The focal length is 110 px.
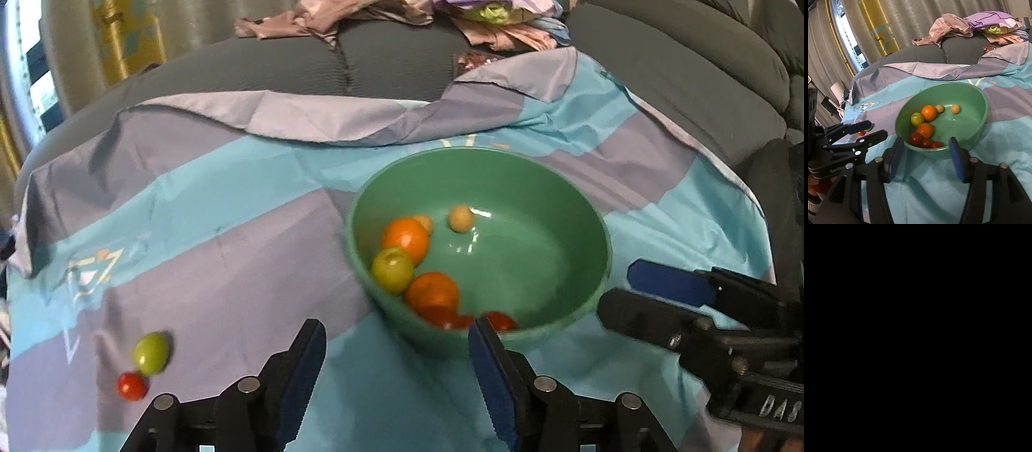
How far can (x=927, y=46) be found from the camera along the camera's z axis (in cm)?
52.3

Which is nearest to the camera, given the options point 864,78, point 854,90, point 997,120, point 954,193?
point 954,193

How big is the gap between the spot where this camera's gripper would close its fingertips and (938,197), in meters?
0.12

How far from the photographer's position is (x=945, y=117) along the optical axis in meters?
0.29

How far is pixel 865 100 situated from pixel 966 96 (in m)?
0.67

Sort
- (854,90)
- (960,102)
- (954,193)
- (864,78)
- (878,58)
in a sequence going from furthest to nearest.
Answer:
(878,58) > (854,90) > (864,78) > (960,102) > (954,193)

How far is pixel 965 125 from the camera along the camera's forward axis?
0.787ft

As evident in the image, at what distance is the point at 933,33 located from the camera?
1.560 ft

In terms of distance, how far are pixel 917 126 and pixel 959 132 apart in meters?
0.10

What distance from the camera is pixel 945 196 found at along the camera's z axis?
5.45 inches

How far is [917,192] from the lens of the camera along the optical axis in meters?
0.15

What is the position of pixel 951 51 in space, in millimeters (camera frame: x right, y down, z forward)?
(165, -328, 484)

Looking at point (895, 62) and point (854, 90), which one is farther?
point (854, 90)

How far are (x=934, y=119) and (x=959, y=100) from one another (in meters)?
0.09

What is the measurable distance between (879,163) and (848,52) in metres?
1.31

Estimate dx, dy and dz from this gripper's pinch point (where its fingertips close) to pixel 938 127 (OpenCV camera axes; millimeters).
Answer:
(38, 3, 145)

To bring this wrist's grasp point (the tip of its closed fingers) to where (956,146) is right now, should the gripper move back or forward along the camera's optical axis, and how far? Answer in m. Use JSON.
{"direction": "back", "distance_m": 0.035}

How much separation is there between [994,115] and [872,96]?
70.2 cm

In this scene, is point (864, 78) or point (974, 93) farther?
point (864, 78)

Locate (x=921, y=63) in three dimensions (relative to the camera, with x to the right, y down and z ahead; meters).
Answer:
(0.008, -0.258, 0.523)

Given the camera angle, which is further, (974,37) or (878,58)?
(878,58)

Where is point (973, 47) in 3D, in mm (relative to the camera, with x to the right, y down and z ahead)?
(275, -345, 430)

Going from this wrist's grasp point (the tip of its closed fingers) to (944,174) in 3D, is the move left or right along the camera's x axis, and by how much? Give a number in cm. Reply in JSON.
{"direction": "right", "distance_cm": 3.5}

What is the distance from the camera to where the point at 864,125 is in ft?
0.62

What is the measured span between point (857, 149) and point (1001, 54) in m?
0.58

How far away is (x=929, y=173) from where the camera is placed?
7.34 inches

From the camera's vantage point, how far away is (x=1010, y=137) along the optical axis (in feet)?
0.55
